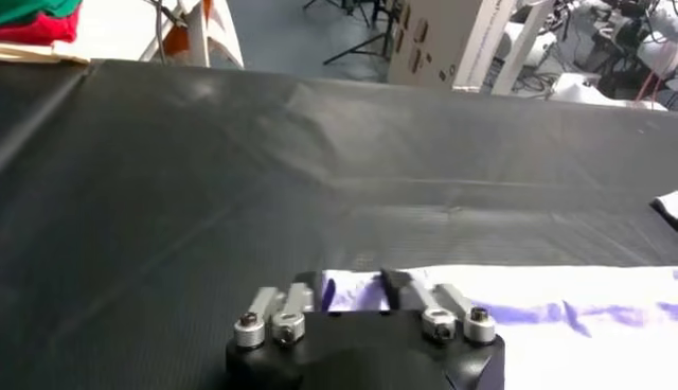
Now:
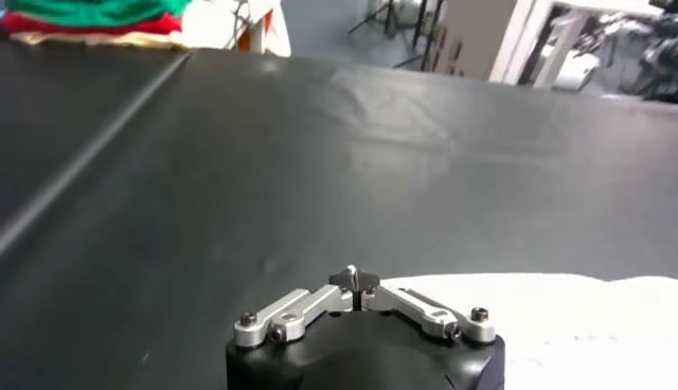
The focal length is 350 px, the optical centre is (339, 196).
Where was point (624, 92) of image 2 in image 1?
[579, 68]
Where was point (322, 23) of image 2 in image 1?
out of view
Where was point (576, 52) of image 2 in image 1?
[541, 30]
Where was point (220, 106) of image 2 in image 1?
[129, 161]
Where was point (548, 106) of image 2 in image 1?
[556, 124]
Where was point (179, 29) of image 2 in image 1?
[68, 35]
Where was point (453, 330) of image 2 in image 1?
on the gripper
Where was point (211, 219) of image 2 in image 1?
out of view
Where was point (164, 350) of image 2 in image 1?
out of view
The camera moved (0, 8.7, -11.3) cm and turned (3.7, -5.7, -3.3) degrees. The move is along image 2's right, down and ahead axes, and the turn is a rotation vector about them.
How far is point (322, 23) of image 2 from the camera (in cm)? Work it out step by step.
Same point in image 1: out of view, so can't triangulate
Estimated depth: about 325.9 cm
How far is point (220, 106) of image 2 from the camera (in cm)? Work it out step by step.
Same point in image 1: (129, 161)
Lens distortion: small
Corrected for the turn = (129, 161) rotated by (-3.7, 5.7, 3.3) degrees = (176, 175)
Parallax in y = 175 - 106 = 69 px
Pixels from centre = 175 - 196 = -21 px
Depth = (focal length * move down - pixels from centre * move ahead) / parallax = (350 * 8.7 - (-21) * (-11.3)) / 69 = (3045 - 237.3) / 69 = 2807.7 / 69 = 40.7 cm
